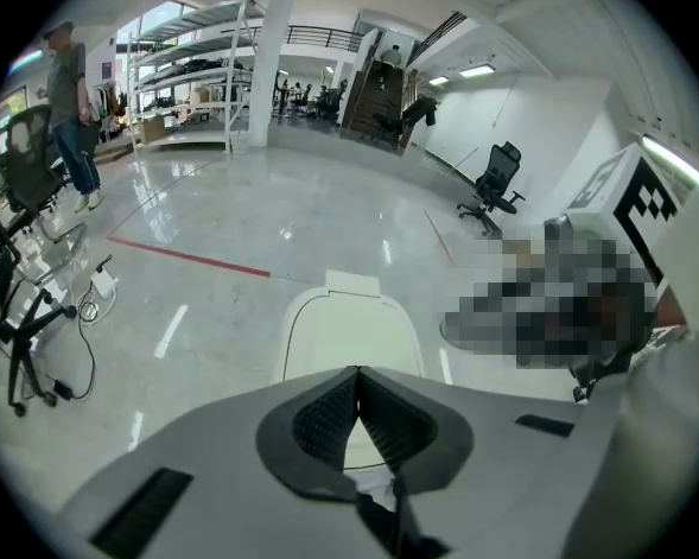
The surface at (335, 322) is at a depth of 255 mm.
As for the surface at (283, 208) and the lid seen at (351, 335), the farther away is the surface at (283, 208).
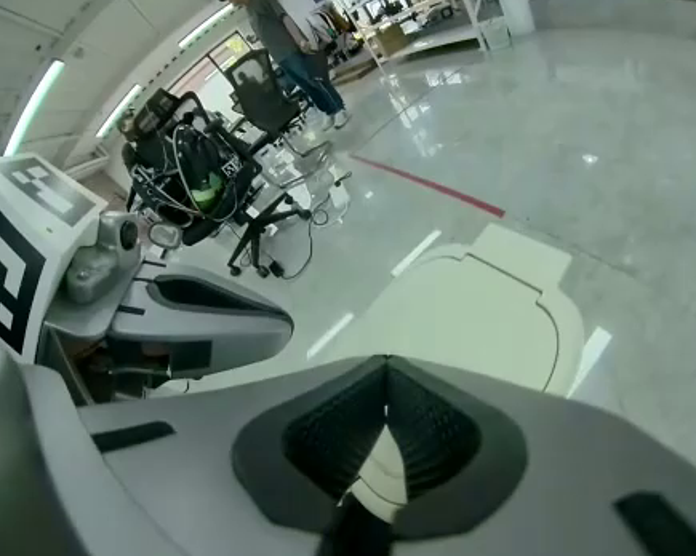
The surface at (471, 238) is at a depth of 694 mm.
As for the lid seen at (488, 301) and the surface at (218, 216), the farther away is the surface at (218, 216).
